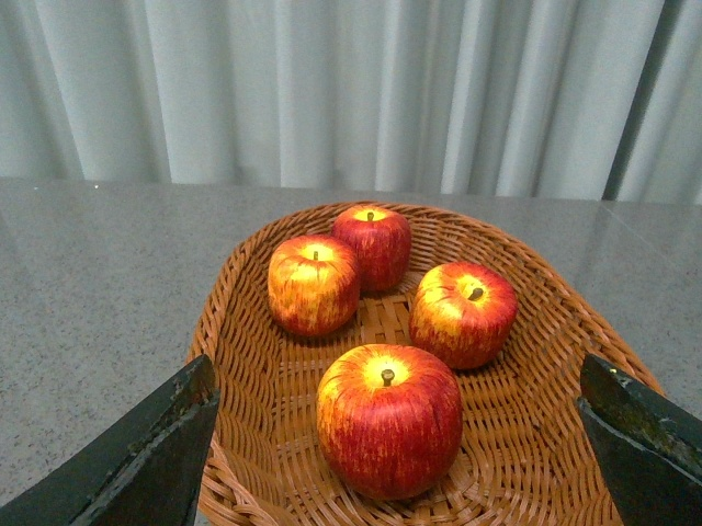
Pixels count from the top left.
Is the surface at (443,309) at less than 10 cm from the camera?
=> No
How far is the surface at (694,150) from me, looking through this camera (centimetres)? Digits only.
=> 63.1
What's the distance between the surface at (4,146) and the surface at (210,372) (centimetres)? Digits only.
=> 76.6
depth of the surface at (35,182)
(Unit: centimetres) Digits only.
=> 65.9
please estimate depth for the surface at (70,66)
(Unit: centimetres) Digits only.
=> 57.9
